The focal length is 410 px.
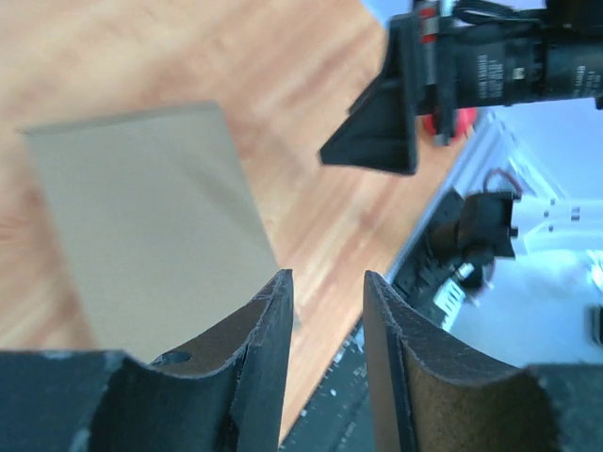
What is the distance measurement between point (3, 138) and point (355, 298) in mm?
426

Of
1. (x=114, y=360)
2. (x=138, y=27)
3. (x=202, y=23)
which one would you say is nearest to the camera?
(x=114, y=360)

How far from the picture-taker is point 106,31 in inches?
19.20

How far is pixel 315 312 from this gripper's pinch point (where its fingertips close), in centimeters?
37.4

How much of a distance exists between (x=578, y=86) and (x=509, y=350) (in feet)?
1.649

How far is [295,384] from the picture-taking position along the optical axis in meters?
0.481

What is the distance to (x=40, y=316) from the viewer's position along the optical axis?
399 mm

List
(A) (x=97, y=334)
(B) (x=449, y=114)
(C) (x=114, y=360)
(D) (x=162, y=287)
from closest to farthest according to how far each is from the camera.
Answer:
1. (C) (x=114, y=360)
2. (B) (x=449, y=114)
3. (A) (x=97, y=334)
4. (D) (x=162, y=287)

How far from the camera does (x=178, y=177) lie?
18.97 inches

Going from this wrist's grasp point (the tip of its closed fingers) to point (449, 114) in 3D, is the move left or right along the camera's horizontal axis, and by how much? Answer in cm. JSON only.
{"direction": "right", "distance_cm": 9.4}

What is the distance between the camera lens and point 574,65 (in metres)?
0.239

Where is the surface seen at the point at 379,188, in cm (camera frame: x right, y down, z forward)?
(11.6, -5.5, 59.7)

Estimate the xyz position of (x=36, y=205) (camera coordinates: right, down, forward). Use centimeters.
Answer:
(-26.1, -2.0, 41.9)

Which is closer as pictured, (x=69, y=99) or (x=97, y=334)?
(x=97, y=334)

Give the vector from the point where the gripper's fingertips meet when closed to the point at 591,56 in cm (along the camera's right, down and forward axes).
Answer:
(16.6, -12.2, 8.5)

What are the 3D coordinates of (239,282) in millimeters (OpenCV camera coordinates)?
(-71, 67, 482)

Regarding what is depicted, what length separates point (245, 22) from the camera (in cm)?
56.9

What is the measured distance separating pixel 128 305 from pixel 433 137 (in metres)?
0.510

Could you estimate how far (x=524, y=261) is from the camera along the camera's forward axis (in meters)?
0.688

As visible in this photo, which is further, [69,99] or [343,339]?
[343,339]

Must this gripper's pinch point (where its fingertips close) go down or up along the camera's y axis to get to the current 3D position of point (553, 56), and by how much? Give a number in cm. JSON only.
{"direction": "up", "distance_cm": 12.4}

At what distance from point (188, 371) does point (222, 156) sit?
46.4 centimetres

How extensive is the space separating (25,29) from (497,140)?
0.719 metres

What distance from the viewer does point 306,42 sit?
60.4 cm

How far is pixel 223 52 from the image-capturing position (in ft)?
1.785

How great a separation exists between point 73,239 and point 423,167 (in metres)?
0.490

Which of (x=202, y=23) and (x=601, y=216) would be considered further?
(x=202, y=23)
